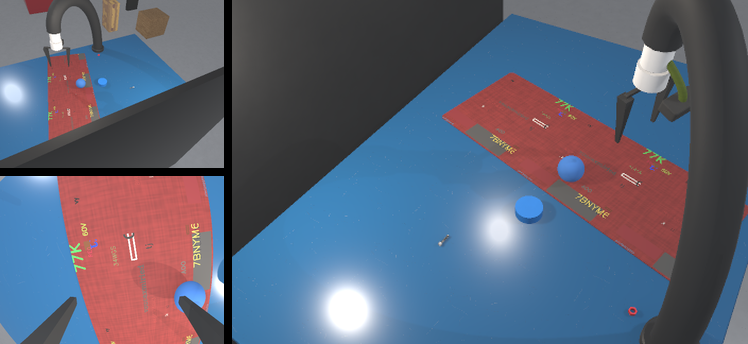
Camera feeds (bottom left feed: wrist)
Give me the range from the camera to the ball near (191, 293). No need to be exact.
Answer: 18 centimetres
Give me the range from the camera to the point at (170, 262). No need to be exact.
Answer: 22 centimetres
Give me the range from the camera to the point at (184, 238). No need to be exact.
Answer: 21 centimetres
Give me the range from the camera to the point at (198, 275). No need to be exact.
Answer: 22 centimetres
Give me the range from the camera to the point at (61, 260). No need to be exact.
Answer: 23 centimetres
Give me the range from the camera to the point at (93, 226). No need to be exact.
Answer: 21 centimetres
